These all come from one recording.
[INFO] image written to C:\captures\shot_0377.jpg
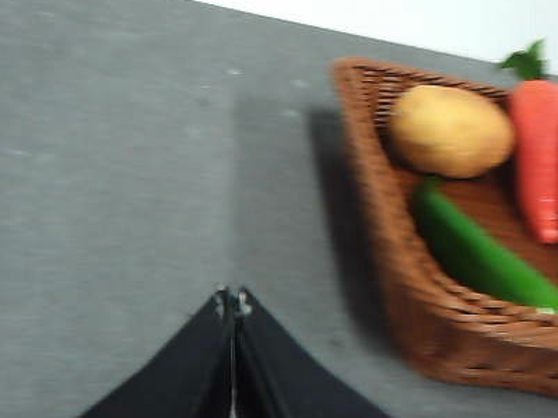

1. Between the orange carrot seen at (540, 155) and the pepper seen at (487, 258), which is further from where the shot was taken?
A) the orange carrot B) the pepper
A) the orange carrot
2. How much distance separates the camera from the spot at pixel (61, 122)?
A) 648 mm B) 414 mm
B) 414 mm
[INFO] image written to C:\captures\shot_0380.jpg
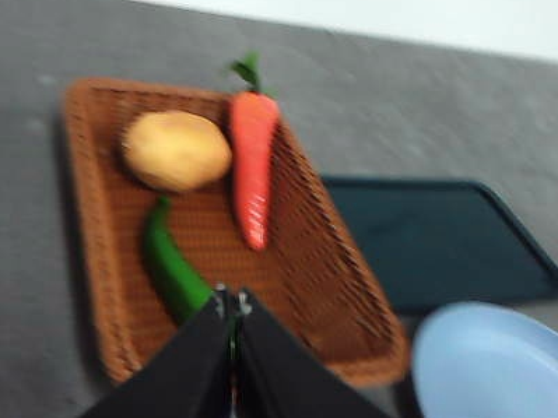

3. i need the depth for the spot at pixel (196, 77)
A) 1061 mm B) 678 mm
B) 678 mm
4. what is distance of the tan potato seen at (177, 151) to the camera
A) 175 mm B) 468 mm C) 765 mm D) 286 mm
B) 468 mm
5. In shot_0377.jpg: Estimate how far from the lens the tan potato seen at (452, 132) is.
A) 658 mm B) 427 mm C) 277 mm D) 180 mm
B) 427 mm
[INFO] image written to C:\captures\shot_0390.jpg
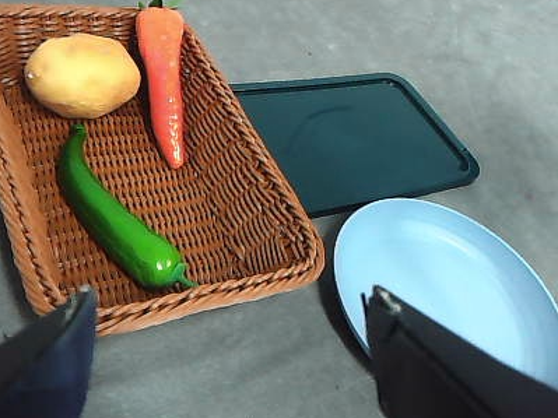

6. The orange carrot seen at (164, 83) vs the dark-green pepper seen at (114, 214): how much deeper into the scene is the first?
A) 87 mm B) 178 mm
A) 87 mm
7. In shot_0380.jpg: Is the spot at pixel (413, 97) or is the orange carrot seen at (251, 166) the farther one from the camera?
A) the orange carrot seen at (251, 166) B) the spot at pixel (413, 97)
B) the spot at pixel (413, 97)
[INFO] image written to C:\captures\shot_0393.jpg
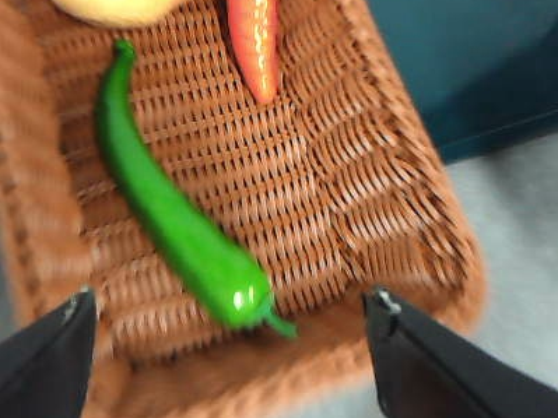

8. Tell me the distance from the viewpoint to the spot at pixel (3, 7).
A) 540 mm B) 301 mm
B) 301 mm
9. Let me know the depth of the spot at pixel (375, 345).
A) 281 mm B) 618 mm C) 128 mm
C) 128 mm
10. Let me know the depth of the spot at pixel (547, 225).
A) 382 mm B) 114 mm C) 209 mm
A) 382 mm
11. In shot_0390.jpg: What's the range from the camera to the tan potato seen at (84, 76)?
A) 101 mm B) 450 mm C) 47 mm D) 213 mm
B) 450 mm
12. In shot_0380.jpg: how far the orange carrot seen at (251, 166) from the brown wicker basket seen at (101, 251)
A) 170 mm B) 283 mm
A) 170 mm
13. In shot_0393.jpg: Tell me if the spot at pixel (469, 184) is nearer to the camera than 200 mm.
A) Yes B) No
B) No
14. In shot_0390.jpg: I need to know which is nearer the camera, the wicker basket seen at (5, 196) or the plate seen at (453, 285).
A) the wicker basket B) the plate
A) the wicker basket
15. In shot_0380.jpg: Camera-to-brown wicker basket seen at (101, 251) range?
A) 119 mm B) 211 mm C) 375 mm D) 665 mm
C) 375 mm
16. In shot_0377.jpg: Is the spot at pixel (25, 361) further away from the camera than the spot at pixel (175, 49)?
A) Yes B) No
B) No
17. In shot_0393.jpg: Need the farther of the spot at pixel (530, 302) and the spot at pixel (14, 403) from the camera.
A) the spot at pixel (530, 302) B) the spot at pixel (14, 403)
A) the spot at pixel (530, 302)
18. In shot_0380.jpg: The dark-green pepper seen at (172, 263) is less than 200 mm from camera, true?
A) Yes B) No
B) No
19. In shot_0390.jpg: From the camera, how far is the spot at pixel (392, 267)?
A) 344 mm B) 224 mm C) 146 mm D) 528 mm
D) 528 mm
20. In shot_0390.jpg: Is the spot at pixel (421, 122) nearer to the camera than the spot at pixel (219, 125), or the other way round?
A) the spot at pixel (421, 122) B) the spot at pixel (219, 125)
B) the spot at pixel (219, 125)
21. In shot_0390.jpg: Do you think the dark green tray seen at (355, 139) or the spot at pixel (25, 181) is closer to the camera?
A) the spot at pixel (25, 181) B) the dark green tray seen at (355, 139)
A) the spot at pixel (25, 181)
